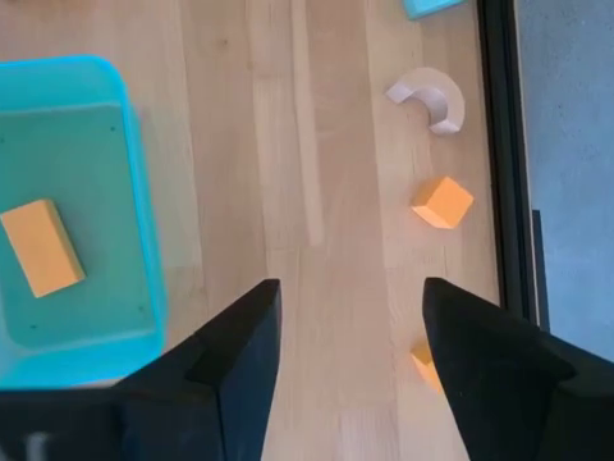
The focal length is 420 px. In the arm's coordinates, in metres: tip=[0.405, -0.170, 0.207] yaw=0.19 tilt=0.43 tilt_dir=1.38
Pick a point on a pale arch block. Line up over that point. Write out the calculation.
Pale arch block: at (432, 100)
Where the gripper would land: (280, 261)
Offset right in the picture ≈ 0.116 m
Offset up in the picture ≈ 0.127 m
Picture right, in the arm's axes = (cos(yaw), sin(yaw)) = (cos(0.19), sin(0.19)) = (0.982, 0.189)
Picture up, in the arm's axes = (-sin(yaw), cos(yaw)) = (-0.189, 0.982)
Move = offset right × picture right + offset up × picture up = 0.116 × (0.982, 0.189) + 0.127 × (-0.189, 0.982) = (0.090, 0.147) m
Goal = tip + move = (0.405, -0.170) + (0.090, 0.147) = (0.495, -0.023) m
Length of the move = √(0.090² + 0.147²) = 0.172 m
Lined up before the move (within 0.02 m)? 0.172 ≥ 0.02, so no
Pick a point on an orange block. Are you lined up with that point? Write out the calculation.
Orange block: at (443, 202)
Where the gripper would land: (280, 261)
Offset right in the picture ≈ 0.120 m
Offset up in the picture ≈ 0.045 m
Picture right, in the arm's axes = (cos(yaw), sin(yaw)) = (cos(0.19), sin(0.19)) = (0.982, 0.189)
Picture up, in the arm's axes = (-sin(yaw), cos(yaw)) = (-0.189, 0.982)
Move = offset right × picture right + offset up × picture up = 0.120 × (0.982, 0.189) + 0.045 × (-0.189, 0.982) = (0.109, 0.067) m
Goal = tip + move = (0.405, -0.170) + (0.109, 0.067) = (0.514, -0.103) m
Length of the move = √(0.109² + 0.067²) = 0.128 m
Lined up (within 0.02 m)? 0.128 ≥ 0.02, so no
